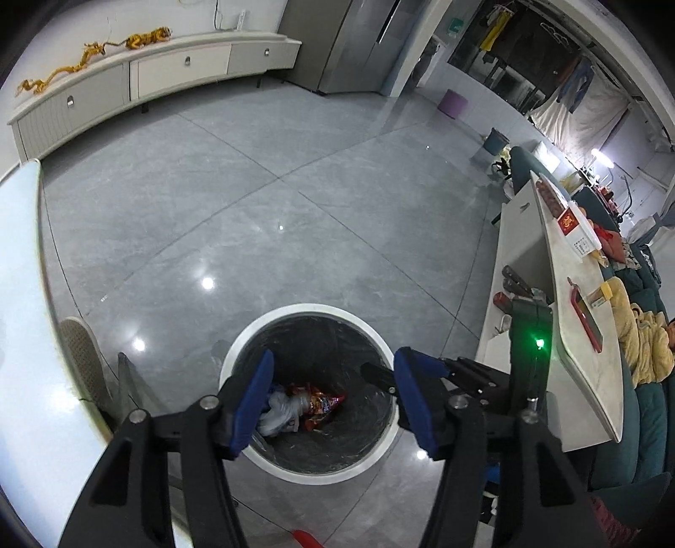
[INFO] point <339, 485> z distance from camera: 17.5 inches
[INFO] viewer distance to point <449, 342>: 29.0 inches
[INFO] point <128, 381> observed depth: 15.9 inches
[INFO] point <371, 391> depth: 15.2 inches
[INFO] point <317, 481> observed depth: 9.4 inches
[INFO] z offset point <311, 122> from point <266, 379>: 42.7 inches
